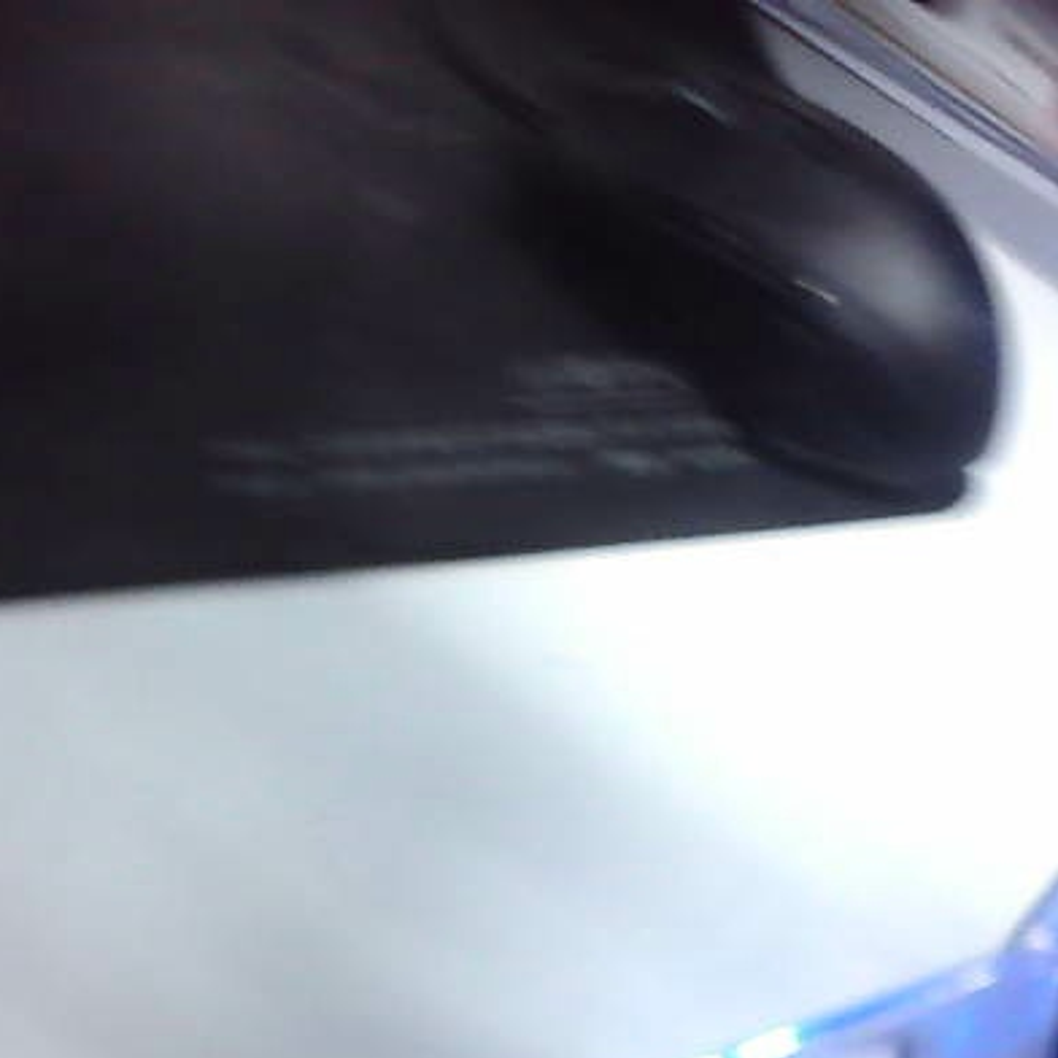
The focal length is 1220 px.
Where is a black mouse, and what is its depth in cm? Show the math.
Pixel: (762, 249)
Opposite edges: (654, 349), (847, 127)
Span in pixels = √((847 − 654)² + (349 − 127)²) = 294 px
Actual span ≈ 5.8 cm
Distance = focal length × actual span ÷ span in pixels = 1220 × 5.8 ÷ 294 = 24.1 cm
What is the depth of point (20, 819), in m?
0.18
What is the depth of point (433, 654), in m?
0.21
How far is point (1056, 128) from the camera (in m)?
0.32
